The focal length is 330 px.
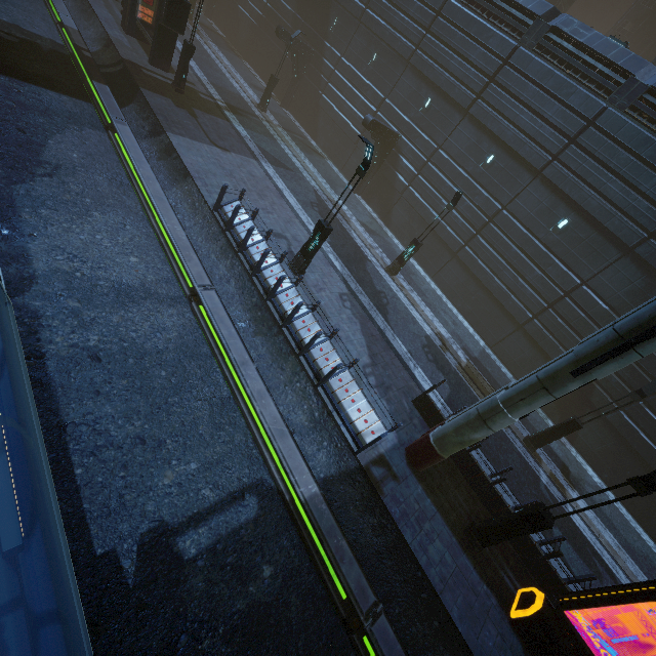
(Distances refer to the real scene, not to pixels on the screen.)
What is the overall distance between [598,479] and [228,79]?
36.5 m

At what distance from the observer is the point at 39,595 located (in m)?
2.66

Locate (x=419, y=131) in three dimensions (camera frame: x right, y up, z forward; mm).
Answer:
(6157, 13175, 22016)

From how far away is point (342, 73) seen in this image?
25.5 metres

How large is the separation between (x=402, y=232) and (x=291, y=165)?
8954 millimetres

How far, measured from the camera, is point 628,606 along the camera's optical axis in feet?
39.9

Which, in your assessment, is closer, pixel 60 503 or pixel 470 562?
pixel 60 503

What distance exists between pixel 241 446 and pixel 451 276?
1798 centimetres

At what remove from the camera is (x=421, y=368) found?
14641 mm

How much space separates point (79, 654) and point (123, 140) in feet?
54.0

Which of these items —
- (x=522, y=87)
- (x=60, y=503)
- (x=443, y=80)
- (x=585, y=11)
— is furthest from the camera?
(x=585, y=11)

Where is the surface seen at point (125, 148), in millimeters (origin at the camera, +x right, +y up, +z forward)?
(-8279, 7357, 13414)

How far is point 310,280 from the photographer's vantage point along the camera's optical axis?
1411 cm

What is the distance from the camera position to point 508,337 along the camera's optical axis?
20.0 m

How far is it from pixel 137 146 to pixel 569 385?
17.6 metres

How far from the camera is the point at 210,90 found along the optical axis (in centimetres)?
2205

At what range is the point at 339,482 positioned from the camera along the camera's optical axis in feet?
31.1

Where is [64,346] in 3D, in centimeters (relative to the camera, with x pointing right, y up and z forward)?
(-651, -47, 809)

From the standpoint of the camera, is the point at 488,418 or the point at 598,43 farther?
the point at 598,43

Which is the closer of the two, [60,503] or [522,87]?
[60,503]

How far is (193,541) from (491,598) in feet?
26.9

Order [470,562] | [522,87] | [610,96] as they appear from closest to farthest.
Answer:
1. [470,562]
2. [610,96]
3. [522,87]

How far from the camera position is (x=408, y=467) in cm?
1041
